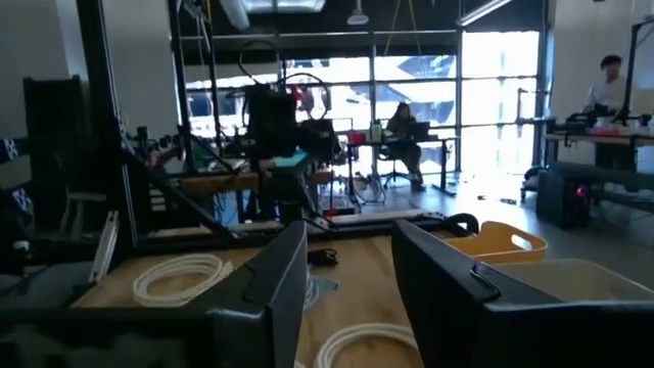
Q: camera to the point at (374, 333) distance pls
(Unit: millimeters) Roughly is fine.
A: 415 millimeters
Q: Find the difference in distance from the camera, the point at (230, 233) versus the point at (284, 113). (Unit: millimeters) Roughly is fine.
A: 130 millimeters
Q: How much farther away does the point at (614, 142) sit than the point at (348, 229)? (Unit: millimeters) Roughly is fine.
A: 2174 millimeters
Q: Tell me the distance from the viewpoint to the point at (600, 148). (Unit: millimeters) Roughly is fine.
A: 3237 millimeters
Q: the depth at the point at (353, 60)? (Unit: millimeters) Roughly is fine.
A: 4560 millimeters
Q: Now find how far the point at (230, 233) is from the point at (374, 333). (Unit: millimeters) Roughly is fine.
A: 423 millimeters
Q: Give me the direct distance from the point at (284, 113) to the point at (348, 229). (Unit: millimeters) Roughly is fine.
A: 311 millimeters
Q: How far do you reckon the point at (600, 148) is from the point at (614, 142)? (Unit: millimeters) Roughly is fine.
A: 321 millimeters
